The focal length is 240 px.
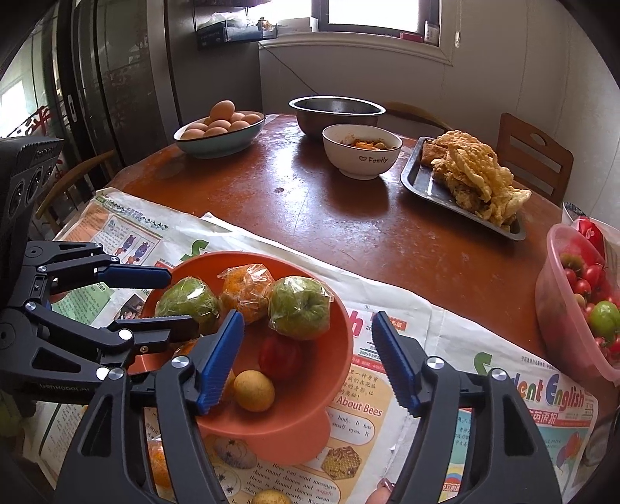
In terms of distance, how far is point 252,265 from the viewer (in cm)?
17.2

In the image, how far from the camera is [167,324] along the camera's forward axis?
113 mm

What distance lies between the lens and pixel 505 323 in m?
0.165

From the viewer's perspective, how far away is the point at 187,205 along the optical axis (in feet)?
0.938

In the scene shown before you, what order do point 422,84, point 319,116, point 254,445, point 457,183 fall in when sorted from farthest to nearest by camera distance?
point 422,84 > point 319,116 > point 457,183 > point 254,445

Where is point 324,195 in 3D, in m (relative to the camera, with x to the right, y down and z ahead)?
(0.022, -0.077, 0.293)

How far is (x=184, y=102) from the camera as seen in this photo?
0.631 metres

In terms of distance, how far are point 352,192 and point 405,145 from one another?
25.0cm

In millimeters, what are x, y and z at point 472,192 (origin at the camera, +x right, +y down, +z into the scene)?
(231, -89, 264)

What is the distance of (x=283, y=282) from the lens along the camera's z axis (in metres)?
0.140

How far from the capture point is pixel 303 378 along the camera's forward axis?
14.0 centimetres

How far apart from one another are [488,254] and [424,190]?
0.443ft

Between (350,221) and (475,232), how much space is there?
0.562ft

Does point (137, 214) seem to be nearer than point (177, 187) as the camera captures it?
Yes

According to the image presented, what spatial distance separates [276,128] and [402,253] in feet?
1.382

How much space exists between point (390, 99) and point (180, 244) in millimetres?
1076

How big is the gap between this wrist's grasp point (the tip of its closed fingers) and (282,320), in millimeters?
15

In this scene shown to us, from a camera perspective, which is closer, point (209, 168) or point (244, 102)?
point (209, 168)

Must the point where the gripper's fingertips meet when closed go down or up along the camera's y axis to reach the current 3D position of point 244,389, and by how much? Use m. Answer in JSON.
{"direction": "down", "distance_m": 0.042}

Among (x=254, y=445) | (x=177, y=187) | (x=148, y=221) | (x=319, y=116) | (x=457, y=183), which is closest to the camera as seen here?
(x=254, y=445)

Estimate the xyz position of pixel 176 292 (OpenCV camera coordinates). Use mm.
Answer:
(-90, 25, 146)

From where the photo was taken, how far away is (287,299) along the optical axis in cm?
13.1

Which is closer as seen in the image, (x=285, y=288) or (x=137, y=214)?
(x=285, y=288)

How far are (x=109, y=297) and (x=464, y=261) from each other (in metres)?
0.386

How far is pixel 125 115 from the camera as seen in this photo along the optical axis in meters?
0.627

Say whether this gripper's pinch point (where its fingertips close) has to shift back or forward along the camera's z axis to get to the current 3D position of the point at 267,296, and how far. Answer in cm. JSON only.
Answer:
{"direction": "forward", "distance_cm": 2.7}

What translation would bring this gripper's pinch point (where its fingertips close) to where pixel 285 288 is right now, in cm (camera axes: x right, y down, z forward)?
(-1.4, -1.8, 0.7)
